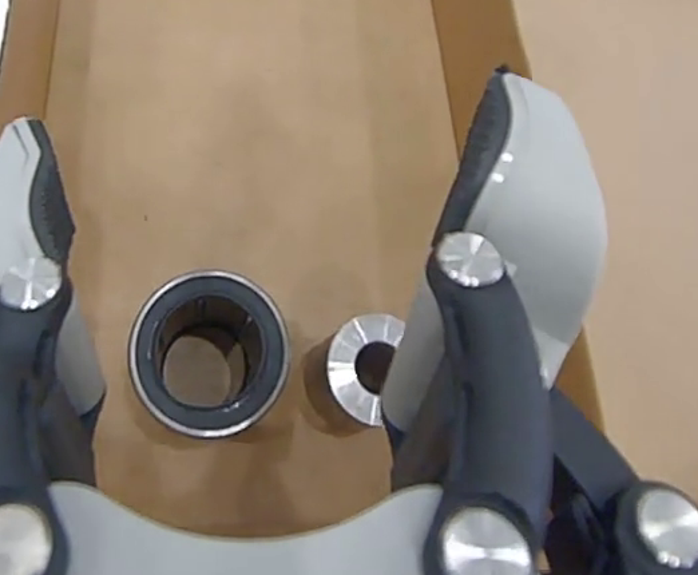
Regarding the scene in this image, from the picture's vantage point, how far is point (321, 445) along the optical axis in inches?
11.14

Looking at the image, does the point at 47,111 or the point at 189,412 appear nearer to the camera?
the point at 189,412

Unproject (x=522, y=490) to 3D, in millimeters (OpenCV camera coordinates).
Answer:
(17, 20, 73)

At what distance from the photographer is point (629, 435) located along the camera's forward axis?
9.56 inches

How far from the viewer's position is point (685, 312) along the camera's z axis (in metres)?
0.281

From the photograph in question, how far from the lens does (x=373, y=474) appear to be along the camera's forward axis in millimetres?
286

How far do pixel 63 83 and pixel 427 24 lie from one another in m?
0.194

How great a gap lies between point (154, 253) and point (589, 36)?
226 millimetres

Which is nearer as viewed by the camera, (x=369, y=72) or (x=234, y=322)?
(x=234, y=322)

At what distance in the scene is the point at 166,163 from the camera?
0.950 feet

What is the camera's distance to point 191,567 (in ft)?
0.211

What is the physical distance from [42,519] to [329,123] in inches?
10.49

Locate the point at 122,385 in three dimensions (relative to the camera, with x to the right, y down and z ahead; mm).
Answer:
(-94, 40, 270)

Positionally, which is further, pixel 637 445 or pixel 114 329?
pixel 114 329

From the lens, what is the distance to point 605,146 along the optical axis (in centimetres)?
27.7

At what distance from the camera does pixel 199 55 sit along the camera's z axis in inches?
11.87

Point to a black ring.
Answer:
[207, 356]

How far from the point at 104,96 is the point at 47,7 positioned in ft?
0.167
